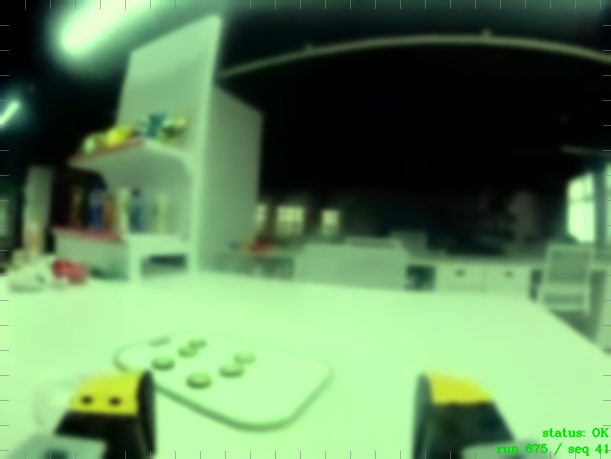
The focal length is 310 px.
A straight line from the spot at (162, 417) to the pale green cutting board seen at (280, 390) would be 0.15 m long.
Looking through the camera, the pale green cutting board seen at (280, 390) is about 0.34 m away.
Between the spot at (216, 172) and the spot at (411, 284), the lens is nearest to the spot at (411, 284).
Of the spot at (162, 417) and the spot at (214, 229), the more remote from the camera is the spot at (214, 229).
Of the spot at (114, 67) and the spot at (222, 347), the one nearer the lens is the spot at (222, 347).
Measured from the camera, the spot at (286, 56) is 2.91 m away.
